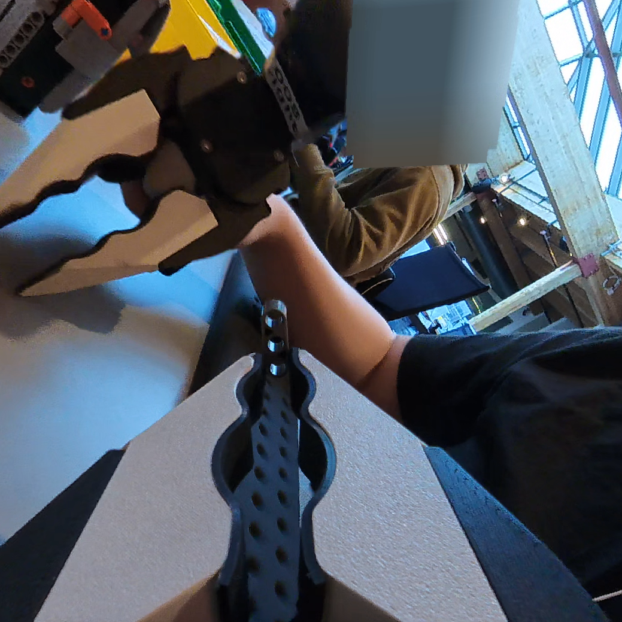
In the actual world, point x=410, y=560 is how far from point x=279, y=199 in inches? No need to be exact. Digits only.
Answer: 14
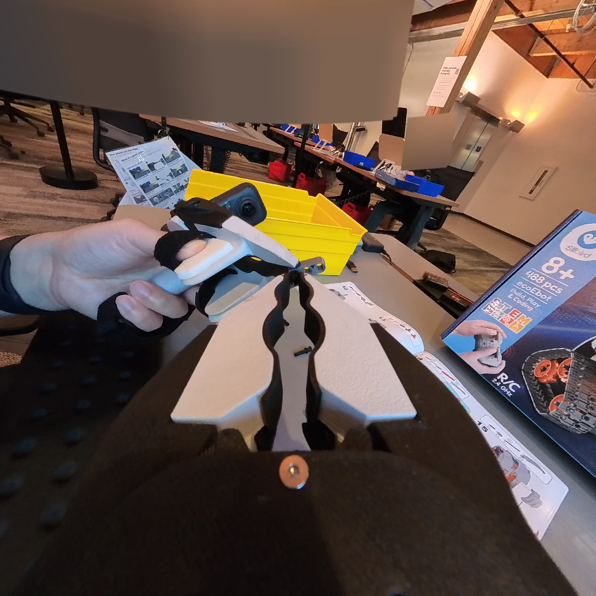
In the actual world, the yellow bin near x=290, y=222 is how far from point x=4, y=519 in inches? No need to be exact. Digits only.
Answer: 15
